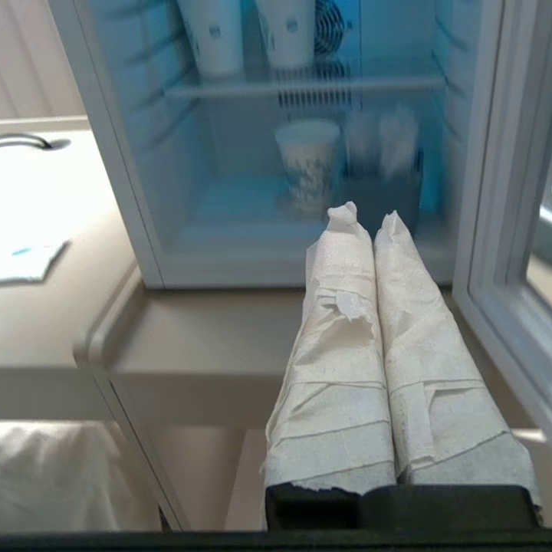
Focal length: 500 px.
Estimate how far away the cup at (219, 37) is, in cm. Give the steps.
Real size ≈ 5.8 cm
Opposite edges: (189, 39), (242, 36)
Size in pixels = sqrt((242 - 189)^2 + (39 - 36)^2) = 53 px
Depth = focal length * real size / size in pixels = 500 * 5.8 / 53 = 54.7 cm
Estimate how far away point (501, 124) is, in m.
0.38
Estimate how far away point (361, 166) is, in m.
0.51
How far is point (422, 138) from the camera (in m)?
0.53
